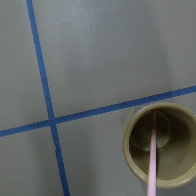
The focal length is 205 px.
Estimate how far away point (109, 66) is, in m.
0.34
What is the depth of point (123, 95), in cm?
33.1
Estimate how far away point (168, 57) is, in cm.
32.9
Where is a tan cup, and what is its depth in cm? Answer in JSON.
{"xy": [185, 154], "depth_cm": 22.9}
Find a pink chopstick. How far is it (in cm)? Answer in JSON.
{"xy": [153, 160], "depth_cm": 21.2}
